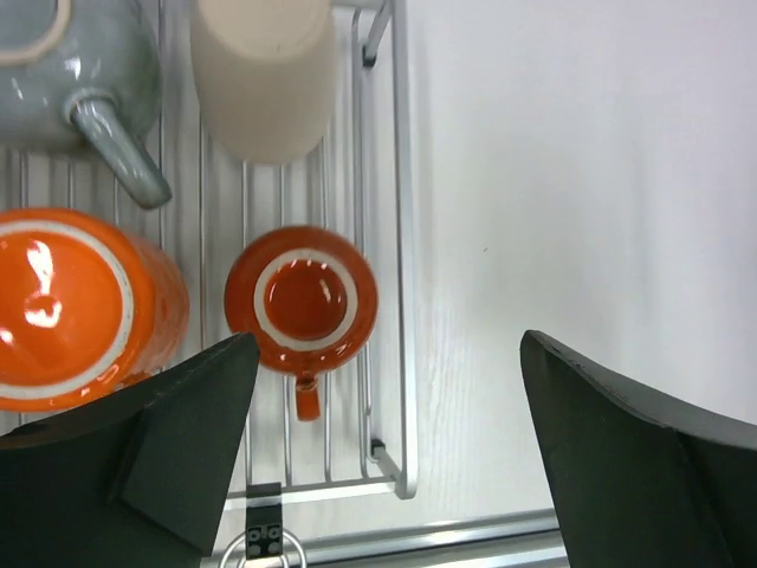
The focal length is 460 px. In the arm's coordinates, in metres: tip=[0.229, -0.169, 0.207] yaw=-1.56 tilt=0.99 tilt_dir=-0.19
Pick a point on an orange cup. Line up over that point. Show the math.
Orange cup: at (96, 301)
Where the gripper would land: (339, 337)
Error right in the picture ~ -0.103 m
Error up in the picture ~ 0.015 m
Picture right, in the arm's axes = (cos(yaw), sin(yaw)) = (cos(-1.56), sin(-1.56)) = (0.011, -1.000)
Picture up, in the arm's axes = (-sin(yaw), cos(yaw)) = (1.000, 0.011)
Move = error right * picture right + error up * picture up = -0.103 * (0.011, -1.000) + 0.015 * (1.000, 0.011) = (0.014, 0.103) m
Goal = tip + move = (0.229, -0.169) + (0.014, 0.103) = (0.243, -0.066) m
Length of the move = sqrt(0.014**2 + 0.103**2) = 0.104 m
Lined up to begin with (within 0.02 m)? 0.104 >= 0.02, so no
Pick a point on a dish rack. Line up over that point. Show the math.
Dish rack: at (350, 188)
Where the gripper would land: (339, 337)
Error right in the picture ~ 0.026 m
Error up in the picture ~ 0.107 m
Picture right, in the arm's axes = (cos(yaw), sin(yaw)) = (cos(-1.56), sin(-1.56)) = (0.011, -1.000)
Picture up, in the arm's axes = (-sin(yaw), cos(yaw)) = (1.000, 0.011)
Move = error right * picture right + error up * picture up = 0.026 * (0.011, -1.000) + 0.107 * (1.000, 0.011) = (0.107, -0.025) m
Goal = tip + move = (0.229, -0.169) + (0.107, -0.025) = (0.336, -0.194) m
Length of the move = sqrt(0.107**2 + (-0.025)**2) = 0.110 m
Lined up to begin with (within 0.02 m)? 0.110 >= 0.02, so no
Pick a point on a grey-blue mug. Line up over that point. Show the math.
Grey-blue mug: at (79, 64)
Where the gripper would land: (339, 337)
Error right in the picture ~ -0.114 m
Error up in the picture ~ 0.113 m
Picture right, in the arm's axes = (cos(yaw), sin(yaw)) = (cos(-1.56), sin(-1.56)) = (0.011, -1.000)
Picture up, in the arm's axes = (-sin(yaw), cos(yaw)) = (1.000, 0.011)
Move = error right * picture right + error up * picture up = -0.114 * (0.011, -1.000) + 0.113 * (1.000, 0.011) = (0.112, 0.115) m
Goal = tip + move = (0.229, -0.169) + (0.112, 0.115) = (0.341, -0.054) m
Length of the move = sqrt(0.112**2 + 0.115**2) = 0.161 m
Lined up to begin with (within 0.02 m)? 0.161 >= 0.02, so no
